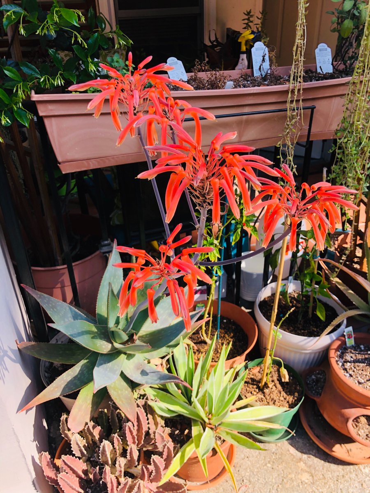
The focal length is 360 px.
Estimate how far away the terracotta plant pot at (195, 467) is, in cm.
133.1
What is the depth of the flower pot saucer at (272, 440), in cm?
152.1
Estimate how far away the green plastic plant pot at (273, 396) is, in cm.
147.5
